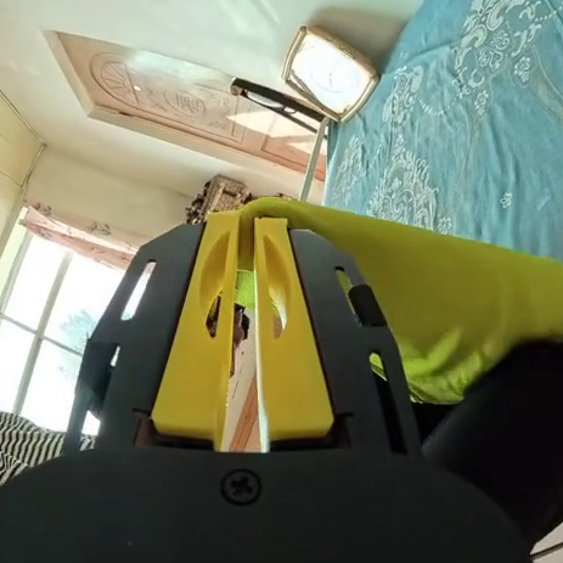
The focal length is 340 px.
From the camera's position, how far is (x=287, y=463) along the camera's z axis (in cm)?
5.4

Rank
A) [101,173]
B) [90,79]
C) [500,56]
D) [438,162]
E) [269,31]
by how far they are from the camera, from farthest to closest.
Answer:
[101,173], [90,79], [269,31], [438,162], [500,56]

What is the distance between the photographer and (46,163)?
3.654 m

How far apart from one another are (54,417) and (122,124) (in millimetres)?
3921

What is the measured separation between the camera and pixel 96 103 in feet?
8.646

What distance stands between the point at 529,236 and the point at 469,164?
0.855 feet

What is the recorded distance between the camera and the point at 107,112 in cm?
270.1

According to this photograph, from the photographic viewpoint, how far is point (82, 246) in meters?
3.720

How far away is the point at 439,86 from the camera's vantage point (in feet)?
2.630

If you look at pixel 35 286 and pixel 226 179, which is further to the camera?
pixel 35 286

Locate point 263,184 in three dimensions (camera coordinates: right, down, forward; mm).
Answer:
(-172, -948, 3236)

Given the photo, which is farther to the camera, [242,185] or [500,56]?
[242,185]

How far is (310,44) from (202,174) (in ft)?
7.530

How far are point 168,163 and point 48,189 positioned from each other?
1.882 meters

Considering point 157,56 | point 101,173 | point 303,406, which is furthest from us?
point 101,173

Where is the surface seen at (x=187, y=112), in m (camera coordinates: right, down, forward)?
(-0.753, -1.366, 2.469)

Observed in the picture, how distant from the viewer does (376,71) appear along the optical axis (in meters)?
1.273

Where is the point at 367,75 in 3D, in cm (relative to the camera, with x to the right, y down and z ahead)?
(40.1, -87.6, 129.1)

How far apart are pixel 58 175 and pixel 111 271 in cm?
146.8

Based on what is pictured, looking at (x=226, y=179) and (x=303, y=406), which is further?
(x=226, y=179)

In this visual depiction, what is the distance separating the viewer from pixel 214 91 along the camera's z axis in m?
2.089

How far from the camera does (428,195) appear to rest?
77.9cm

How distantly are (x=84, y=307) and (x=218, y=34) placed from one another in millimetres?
3828
